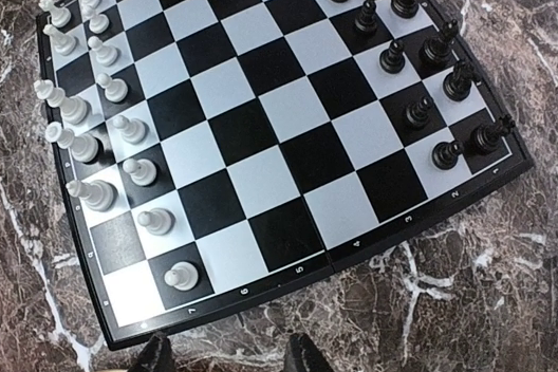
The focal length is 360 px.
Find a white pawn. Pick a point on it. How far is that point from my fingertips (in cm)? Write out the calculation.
Where the fingertips would meet: pixel (229, 351), depth: about 9.4 cm
White pawn: pixel (159, 221), depth: about 19.7 cm
Forward = object depth - fingertip depth = 19.7 - 9.4 = 10.3 cm
Right of the fingertips: about -3.9 cm
Down from the fingertips: about -2.2 cm
Total distance = sqrt(forward^2 + right^2 + down^2) = sqrt(10.3^2 + (-3.9)^2 + (-2.2)^2) = 11.2 cm
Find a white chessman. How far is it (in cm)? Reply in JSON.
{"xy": [97, 192], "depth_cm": 20.7}
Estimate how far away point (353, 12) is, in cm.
20.9
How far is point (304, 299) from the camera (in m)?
0.194
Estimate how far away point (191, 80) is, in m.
0.222
